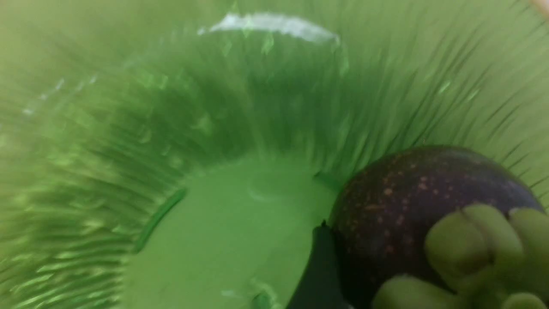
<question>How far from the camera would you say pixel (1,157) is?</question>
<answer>Roughly 14.3 cm.</answer>
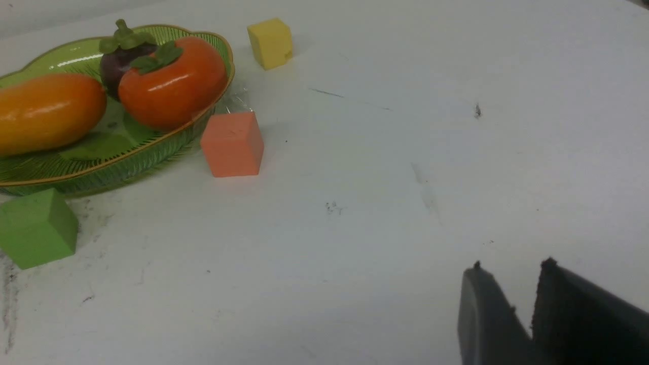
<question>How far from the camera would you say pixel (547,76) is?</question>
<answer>Roughly 41.6 cm.</answer>
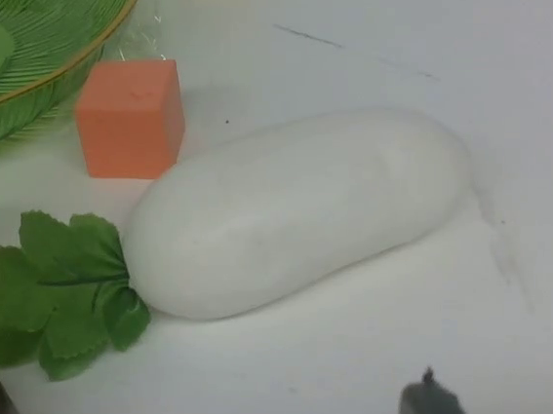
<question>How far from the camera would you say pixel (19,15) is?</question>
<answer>Roughly 47.7 cm.</answer>
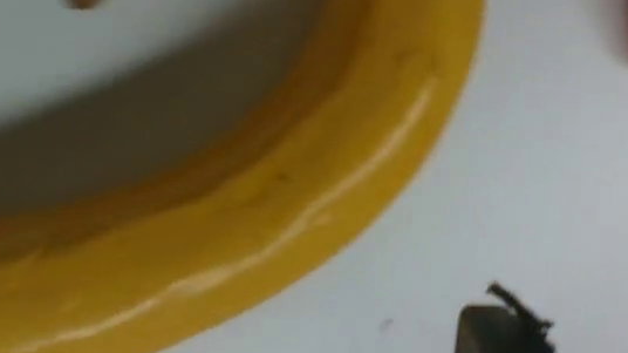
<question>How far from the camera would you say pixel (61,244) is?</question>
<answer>Roughly 19.4 cm.</answer>
